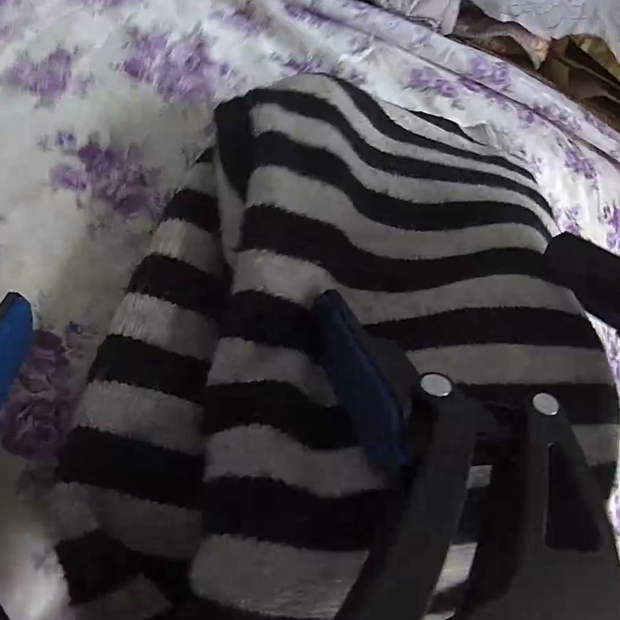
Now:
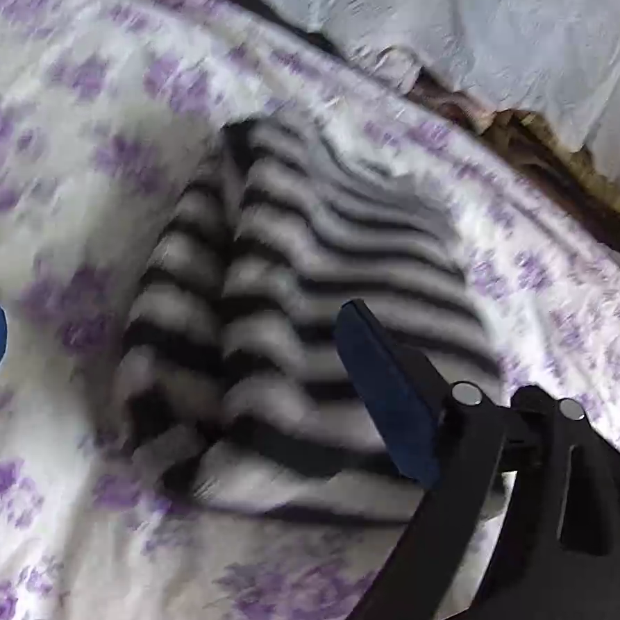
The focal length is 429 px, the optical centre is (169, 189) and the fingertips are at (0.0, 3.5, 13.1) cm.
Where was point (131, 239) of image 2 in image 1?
[104, 278]
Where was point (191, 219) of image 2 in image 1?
[177, 234]
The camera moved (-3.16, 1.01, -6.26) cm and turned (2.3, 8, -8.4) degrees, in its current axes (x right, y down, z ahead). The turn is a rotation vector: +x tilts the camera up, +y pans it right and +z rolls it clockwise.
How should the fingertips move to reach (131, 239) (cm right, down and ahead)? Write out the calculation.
Match in image 1: (104, 278)
Lens distortion: small
Corrected for the turn = (104, 278) rotated by (-2.3, -8, 8.4) degrees = (26, 284)
Shift in x = 26 − 131 = -105 px
Pixels from centre = 26 − 169 = -143 px
Depth = (focal length × move right − pixels from centre × move ahead) ÷ shift = (429 × (-3.16) − (-143) × (-6.26)) ÷ (-105) = (-1355.64 − 895.18) ÷ (-105) = -2250.82 ÷ (-105) = 21.4 cm
Right of the camera = (x − centre x) × depth ÷ focal length = (131 − 169) × 21.4 ÷ 429 = -1.9 cm
Down from the camera = (y − centre y) × depth ÷ focal length = (239 − 189) × 21.4 ÷ 429 = 2.5 cm
Offset = (right, down, depth) − fingertips = (-1.9, 2.5, 21.4) − (0.0, 3.5, 13.1) = (-1.9, -1.0, 8.3) cm
If I closed now, would that point be between the fingertips? no
